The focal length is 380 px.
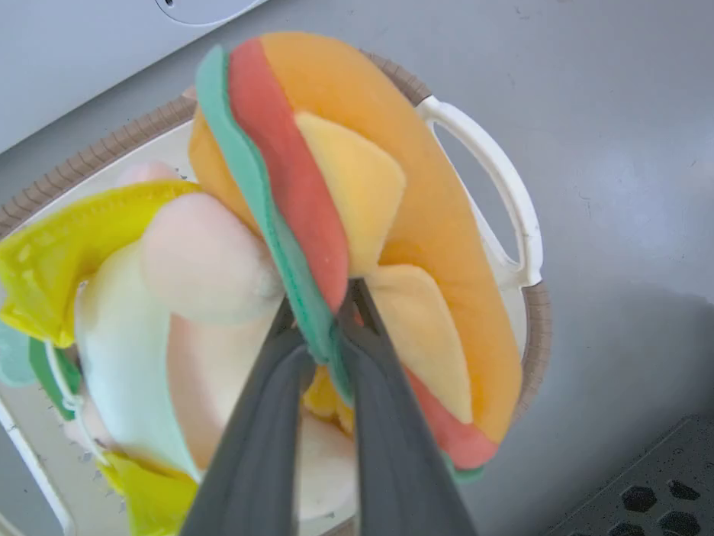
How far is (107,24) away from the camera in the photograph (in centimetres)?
23.9

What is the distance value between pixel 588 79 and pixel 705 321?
0.273 meters

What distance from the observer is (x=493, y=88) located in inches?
14.53

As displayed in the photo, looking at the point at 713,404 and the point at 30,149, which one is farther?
the point at 713,404

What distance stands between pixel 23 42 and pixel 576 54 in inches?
18.60

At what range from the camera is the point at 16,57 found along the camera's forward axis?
0.220 meters

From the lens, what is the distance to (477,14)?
0.369 metres

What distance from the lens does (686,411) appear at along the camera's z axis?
380mm

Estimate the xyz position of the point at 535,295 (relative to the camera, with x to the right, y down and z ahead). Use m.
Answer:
(0.098, 0.015, 0.211)

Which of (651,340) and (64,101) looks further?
(651,340)

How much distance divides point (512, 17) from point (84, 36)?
0.384m

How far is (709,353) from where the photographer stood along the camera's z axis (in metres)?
0.385

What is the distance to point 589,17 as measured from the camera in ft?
1.253

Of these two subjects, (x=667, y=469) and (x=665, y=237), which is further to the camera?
(x=665, y=237)

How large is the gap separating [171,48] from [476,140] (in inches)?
10.54

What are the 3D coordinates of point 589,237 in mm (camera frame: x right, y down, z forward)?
(227, -30, 375)

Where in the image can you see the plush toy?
[347,145]

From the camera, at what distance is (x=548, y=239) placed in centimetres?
37.0
